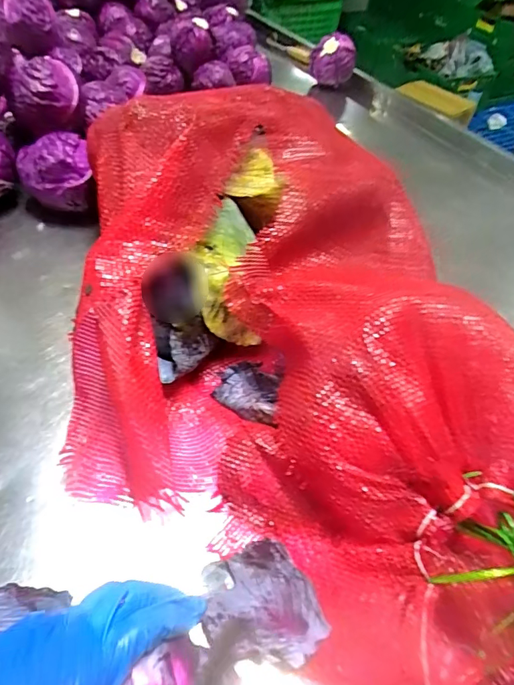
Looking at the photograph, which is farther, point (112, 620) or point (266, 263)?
point (266, 263)

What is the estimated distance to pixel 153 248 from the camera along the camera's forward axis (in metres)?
0.449

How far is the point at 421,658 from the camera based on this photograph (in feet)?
1.031

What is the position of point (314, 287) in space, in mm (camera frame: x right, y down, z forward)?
(57, -54, 458)

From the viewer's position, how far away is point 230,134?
57.5cm

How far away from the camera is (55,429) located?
1.585 feet

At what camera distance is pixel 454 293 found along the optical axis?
1.332ft

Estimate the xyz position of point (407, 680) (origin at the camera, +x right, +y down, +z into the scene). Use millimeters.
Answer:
(102, 229, 311)

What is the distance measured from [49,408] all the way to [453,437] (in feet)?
1.326

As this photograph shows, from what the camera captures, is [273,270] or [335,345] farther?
[273,270]

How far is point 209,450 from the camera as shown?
1.460ft

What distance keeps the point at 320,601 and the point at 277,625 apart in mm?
39

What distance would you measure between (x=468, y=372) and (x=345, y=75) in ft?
4.218

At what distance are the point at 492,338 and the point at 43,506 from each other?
427mm

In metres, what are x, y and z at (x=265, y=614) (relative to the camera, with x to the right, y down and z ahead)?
(0.007, 0.219, 0.370)

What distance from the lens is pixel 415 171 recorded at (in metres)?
1.353

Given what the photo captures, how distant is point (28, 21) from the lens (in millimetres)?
1177

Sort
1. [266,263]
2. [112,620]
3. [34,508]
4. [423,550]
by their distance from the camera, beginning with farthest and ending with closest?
1. [266,263]
2. [34,508]
3. [423,550]
4. [112,620]

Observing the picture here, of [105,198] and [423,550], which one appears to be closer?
[423,550]

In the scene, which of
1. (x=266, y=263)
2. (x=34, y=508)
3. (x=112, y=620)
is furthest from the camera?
(x=266, y=263)

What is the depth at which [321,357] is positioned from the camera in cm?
40.4

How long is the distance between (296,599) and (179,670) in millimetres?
131

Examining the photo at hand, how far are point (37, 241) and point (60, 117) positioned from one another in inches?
8.12
